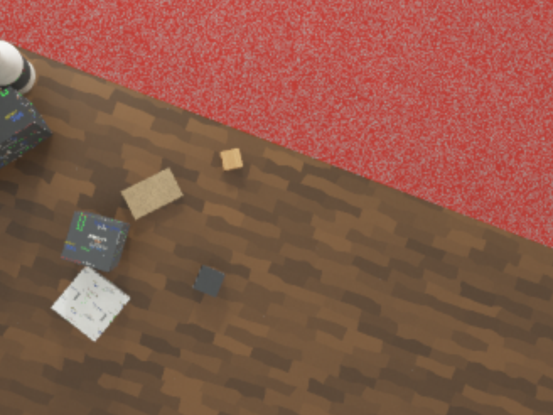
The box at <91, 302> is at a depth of 144 cm.
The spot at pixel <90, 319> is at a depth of 144 cm.
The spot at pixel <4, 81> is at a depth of 132 cm.
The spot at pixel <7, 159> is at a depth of 142 cm.
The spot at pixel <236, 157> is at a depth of 147 cm.
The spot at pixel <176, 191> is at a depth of 146 cm.
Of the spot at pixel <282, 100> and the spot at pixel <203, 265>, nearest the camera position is the spot at pixel <203, 265>.
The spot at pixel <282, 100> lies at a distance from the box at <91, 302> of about 103 cm.
